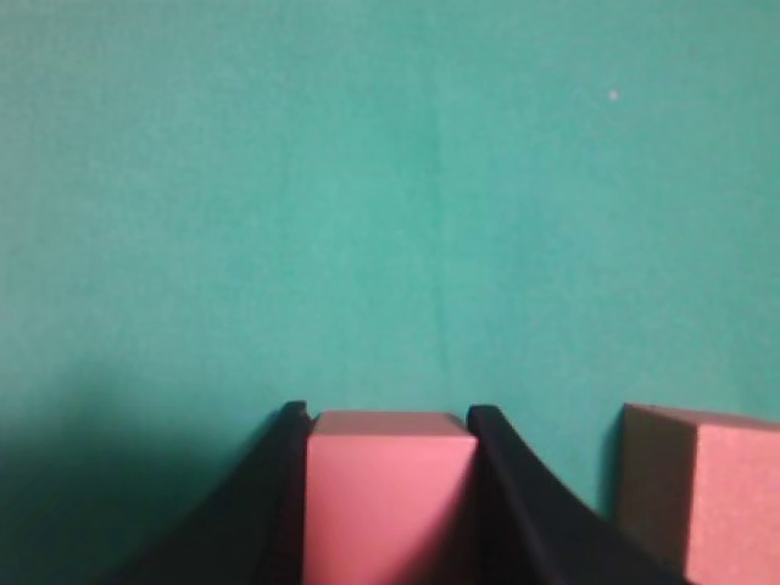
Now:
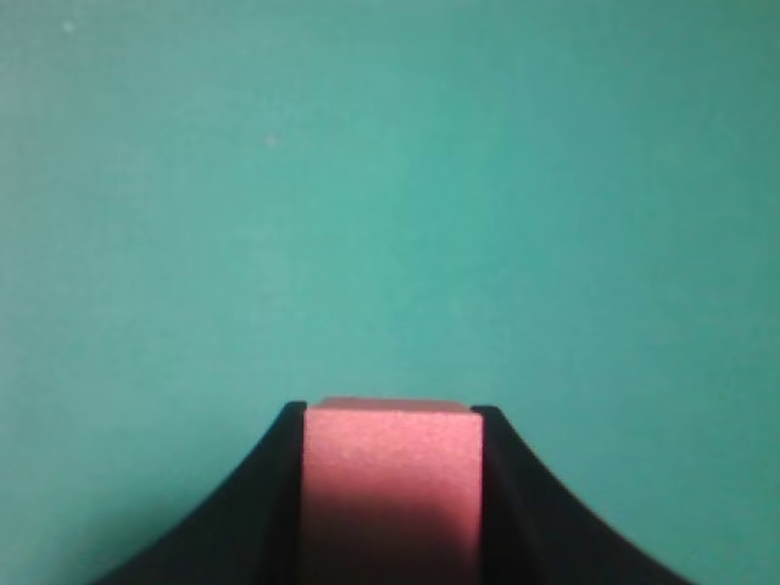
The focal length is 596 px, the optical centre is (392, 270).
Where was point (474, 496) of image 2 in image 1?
moved
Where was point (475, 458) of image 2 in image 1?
moved
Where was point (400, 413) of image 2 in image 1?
moved
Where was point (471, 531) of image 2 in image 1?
moved
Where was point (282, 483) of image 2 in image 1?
on the gripper
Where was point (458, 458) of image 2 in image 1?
moved
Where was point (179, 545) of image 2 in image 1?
on the gripper
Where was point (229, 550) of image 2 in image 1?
on the gripper
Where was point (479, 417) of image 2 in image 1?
on the gripper
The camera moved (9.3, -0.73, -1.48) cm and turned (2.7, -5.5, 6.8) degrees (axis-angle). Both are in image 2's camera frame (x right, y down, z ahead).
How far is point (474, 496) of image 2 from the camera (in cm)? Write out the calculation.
In image 1: it moved, so can't triangulate
Depth by eye ≈ 10.2 cm
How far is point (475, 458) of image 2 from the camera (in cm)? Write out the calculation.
In image 1: it moved, so can't triangulate
Depth by eye ≈ 10.3 cm
